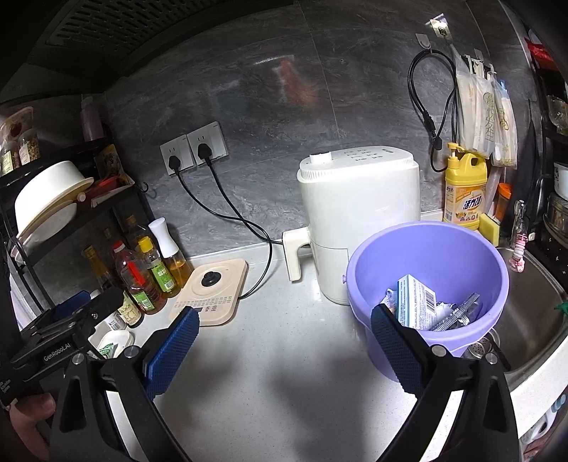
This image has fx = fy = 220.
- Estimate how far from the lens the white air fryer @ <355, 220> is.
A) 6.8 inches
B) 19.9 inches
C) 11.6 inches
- C)
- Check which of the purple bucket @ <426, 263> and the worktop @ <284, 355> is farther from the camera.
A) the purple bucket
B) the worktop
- B)
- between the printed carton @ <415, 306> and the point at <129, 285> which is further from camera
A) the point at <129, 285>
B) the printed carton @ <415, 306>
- A)
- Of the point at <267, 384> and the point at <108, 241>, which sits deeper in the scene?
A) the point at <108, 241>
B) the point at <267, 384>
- A)
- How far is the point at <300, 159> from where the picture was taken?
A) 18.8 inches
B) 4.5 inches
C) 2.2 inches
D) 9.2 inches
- A)
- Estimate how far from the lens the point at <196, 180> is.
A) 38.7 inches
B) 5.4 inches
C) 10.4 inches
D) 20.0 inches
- D)
